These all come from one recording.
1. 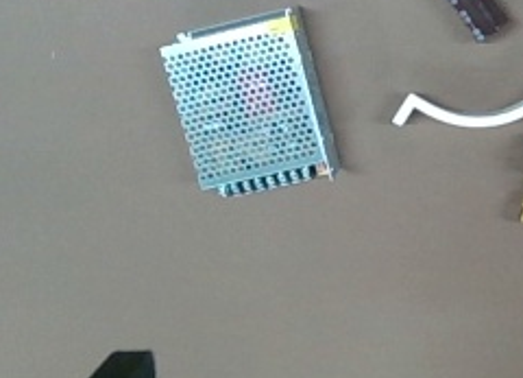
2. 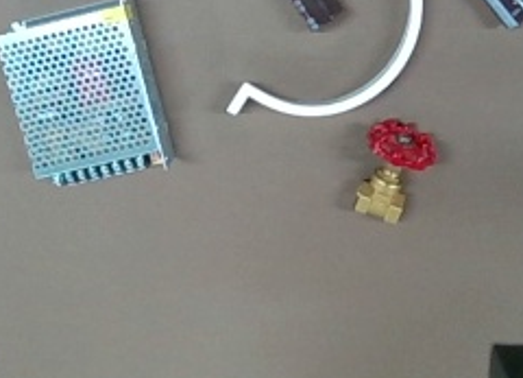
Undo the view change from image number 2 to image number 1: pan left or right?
right
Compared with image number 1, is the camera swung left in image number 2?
no
